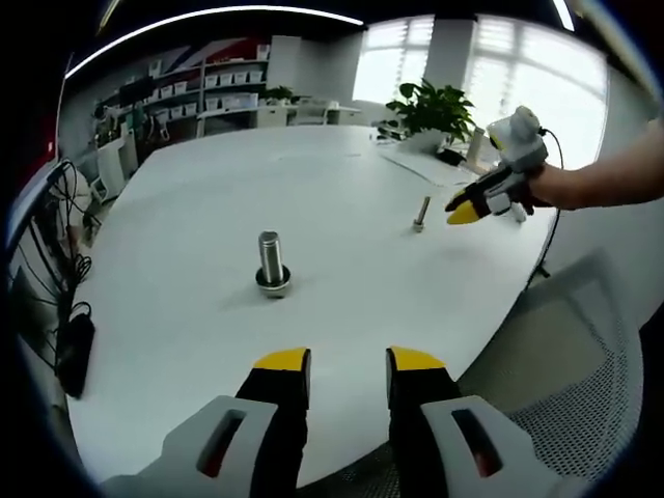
Operator: Depth estimate for the surface at (211, 244), please. (in millimetres) Answer in a sentence.
Robot: The camera is separated from the surface at (211, 244) by 260mm.
Operator: The surface at (432, 180) vs the surface at (223, 221): is the first one farther from the camera? True or false?
Robot: True
Operator: Any idea how far the surface at (223, 221) is from the surface at (211, 244) in millimetres? Answer in a sentence.
Robot: The estimated distance from the surface at (211, 244) to the surface at (223, 221) is 56mm.
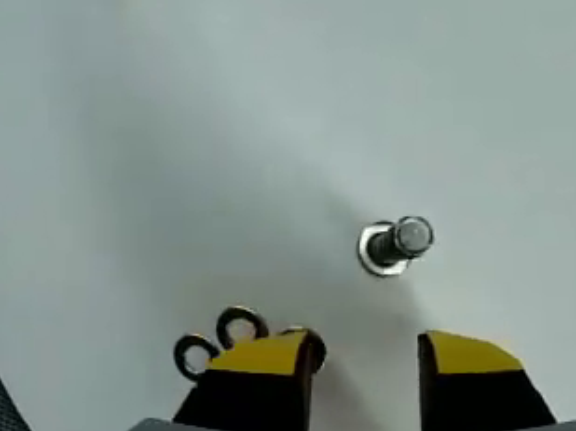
Operator: Depth estimate for the surface at (122, 109), please. (in millimetres) Answer in a sentence.
Robot: The camera is separated from the surface at (122, 109) by 162mm.
Operator: Any idea how far the surface at (261, 86) is from the surface at (532, 284) in millimetres? Answer in a sentence.
Robot: The estimated distance from the surface at (532, 284) to the surface at (261, 86) is 135mm.
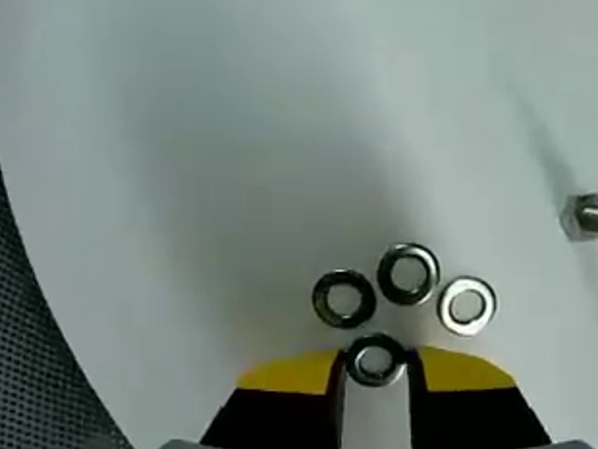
Operator: Depth estimate for the surface at (352, 376), please. (in millimetres) Answer in a sentence.
Robot: The camera is separated from the surface at (352, 376) by 128mm.
Operator: Any idea how far the surface at (490, 118) is from the surface at (190, 307) in millimetres? Answer in a sentence.
Robot: The estimated distance from the surface at (190, 307) to the surface at (490, 118) is 117mm.
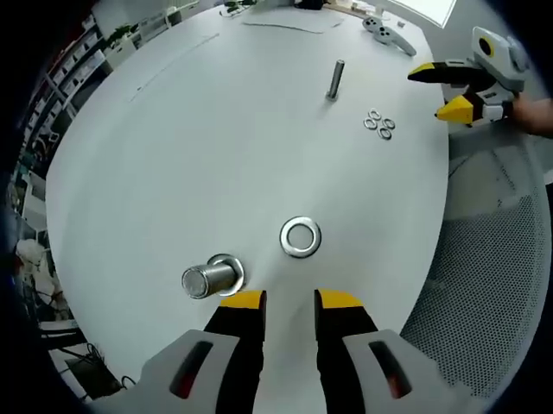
Operator: Depth estimate for the surface at (143, 272), please. (in millimetres) Answer in a sentence.
Robot: The camera is separated from the surface at (143, 272) by 147mm.
Operator: Any idea how far the surface at (328, 146) is from the surface at (266, 111) in millimetres? Answer in a sentence.
Robot: The estimated distance from the surface at (266, 111) to the surface at (328, 146) is 86mm.
